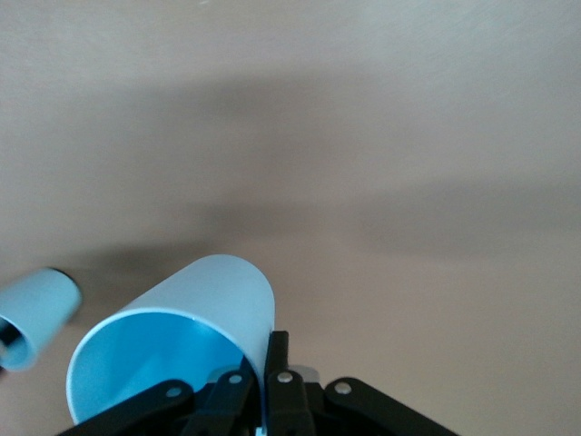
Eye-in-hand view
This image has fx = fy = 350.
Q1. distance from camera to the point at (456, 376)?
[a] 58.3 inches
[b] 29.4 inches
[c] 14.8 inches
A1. c

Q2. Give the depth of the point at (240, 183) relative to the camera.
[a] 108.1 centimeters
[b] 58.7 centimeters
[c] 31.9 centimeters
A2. c

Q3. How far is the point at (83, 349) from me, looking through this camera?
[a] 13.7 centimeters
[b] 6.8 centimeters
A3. a

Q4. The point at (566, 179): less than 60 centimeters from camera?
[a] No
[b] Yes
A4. b

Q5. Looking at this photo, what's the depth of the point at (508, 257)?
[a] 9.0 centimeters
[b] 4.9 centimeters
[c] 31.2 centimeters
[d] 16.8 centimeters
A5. c

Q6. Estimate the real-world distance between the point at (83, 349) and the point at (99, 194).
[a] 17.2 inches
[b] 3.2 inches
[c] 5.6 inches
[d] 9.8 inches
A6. d

